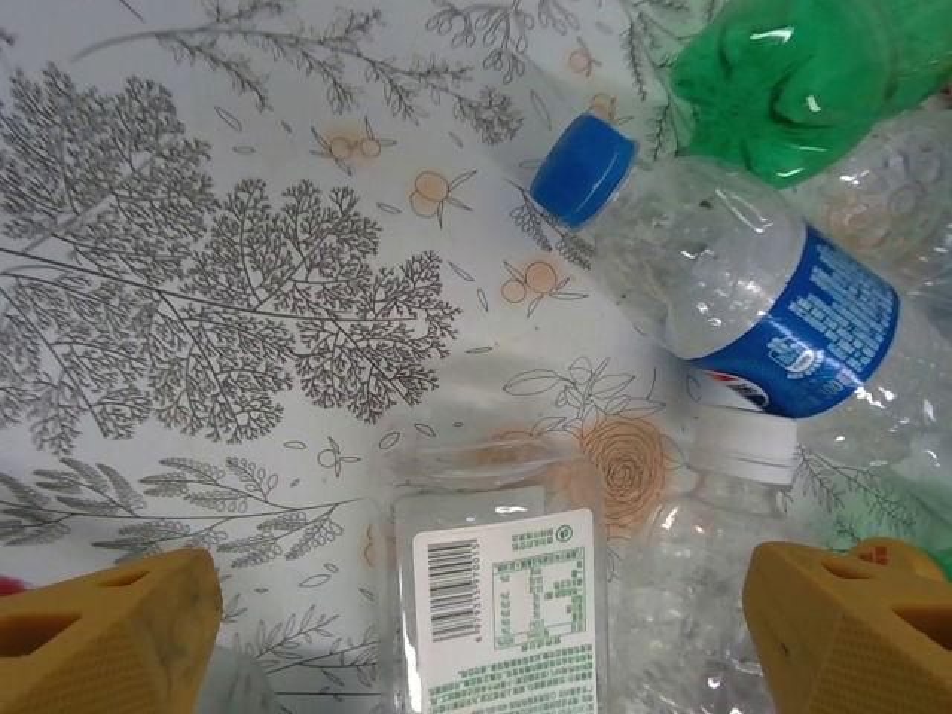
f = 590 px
If the robot turned its wrist camera as little as possible so that the white cap at (732, 444) ended up dead centre, would it turn left or right?
Right.

To guide a person at the camera from the white barcode label at (499, 603) to the blue label at (774, 335), do I say go right or left?
Right.

Looking from the camera, should the label 'the white barcode label at (499, 603) is on the left of the white cap at (732, 444)' be rejected?
No.

